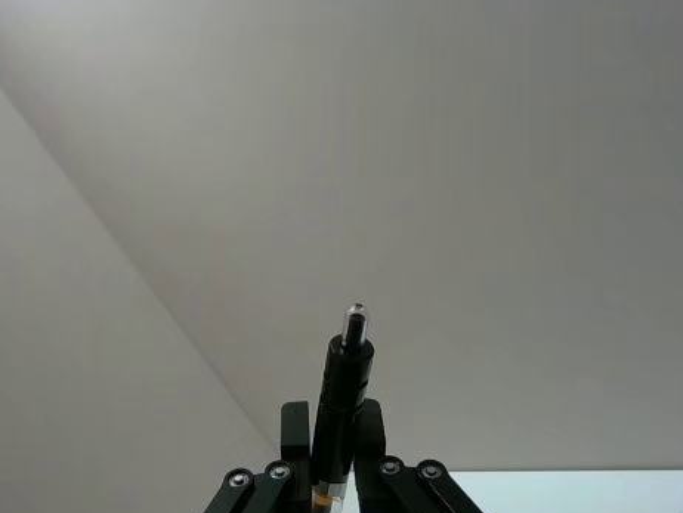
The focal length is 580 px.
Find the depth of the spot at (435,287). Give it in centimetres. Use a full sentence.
From the viewpoint of this photo, the spot at (435,287) is 50.9 centimetres away.
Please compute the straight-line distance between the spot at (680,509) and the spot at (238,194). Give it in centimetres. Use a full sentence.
In the real scene, the spot at (680,509) and the spot at (238,194) are separated by 46.1 centimetres, point to point.
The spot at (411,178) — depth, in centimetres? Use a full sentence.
The spot at (411,178) is at a depth of 45.4 centimetres.
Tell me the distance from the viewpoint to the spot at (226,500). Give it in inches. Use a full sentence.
The camera is separated from the spot at (226,500) by 5.3 inches.
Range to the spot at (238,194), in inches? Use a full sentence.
The estimated depth of the spot at (238,194) from the camera is 23.6 inches.
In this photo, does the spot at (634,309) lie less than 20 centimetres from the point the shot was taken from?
no
